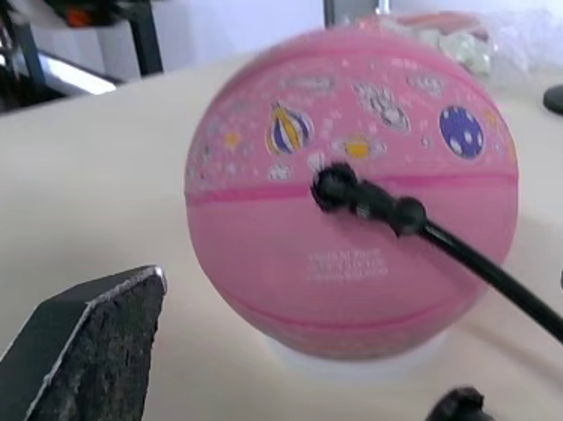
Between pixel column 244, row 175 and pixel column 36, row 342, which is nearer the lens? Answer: pixel column 36, row 342
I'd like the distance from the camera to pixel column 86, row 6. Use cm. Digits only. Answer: 29.8
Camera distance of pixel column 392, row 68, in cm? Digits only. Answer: 26.7
